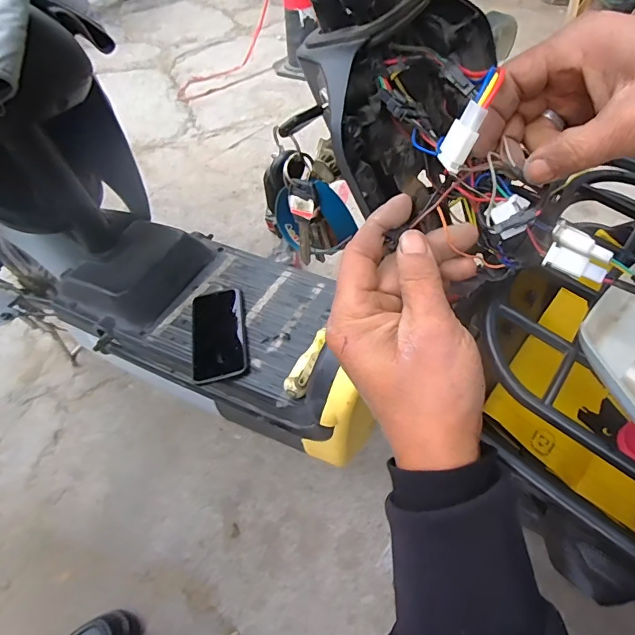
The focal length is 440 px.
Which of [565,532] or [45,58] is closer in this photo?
[565,532]

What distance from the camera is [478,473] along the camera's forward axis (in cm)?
21.3

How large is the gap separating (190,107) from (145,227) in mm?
1280

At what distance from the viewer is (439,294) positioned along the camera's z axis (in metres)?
0.218

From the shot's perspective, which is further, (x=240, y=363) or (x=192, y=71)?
(x=192, y=71)

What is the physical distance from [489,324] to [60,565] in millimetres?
926

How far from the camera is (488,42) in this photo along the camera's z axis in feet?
1.051

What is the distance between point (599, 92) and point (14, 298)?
1059mm

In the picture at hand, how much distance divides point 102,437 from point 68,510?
13.9cm

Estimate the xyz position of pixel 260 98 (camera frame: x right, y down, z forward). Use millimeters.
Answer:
(-218, -926, 1837)

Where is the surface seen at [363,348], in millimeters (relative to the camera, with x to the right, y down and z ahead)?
(25, 14, 218)

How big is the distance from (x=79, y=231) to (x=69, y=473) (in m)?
0.513

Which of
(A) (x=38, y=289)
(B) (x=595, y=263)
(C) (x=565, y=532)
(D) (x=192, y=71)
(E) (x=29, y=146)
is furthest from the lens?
(D) (x=192, y=71)

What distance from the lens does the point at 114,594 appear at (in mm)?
818

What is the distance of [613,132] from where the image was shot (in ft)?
0.631

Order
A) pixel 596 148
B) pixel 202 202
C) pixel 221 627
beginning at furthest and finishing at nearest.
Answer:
pixel 202 202 → pixel 221 627 → pixel 596 148

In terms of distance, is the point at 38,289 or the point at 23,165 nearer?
the point at 23,165

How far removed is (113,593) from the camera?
819 mm

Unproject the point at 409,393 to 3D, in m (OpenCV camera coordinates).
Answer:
(0.046, 0.035, 0.207)

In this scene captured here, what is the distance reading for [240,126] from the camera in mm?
1702

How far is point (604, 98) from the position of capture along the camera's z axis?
0.202 meters

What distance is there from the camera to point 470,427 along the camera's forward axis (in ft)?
0.678

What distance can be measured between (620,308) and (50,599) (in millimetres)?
986
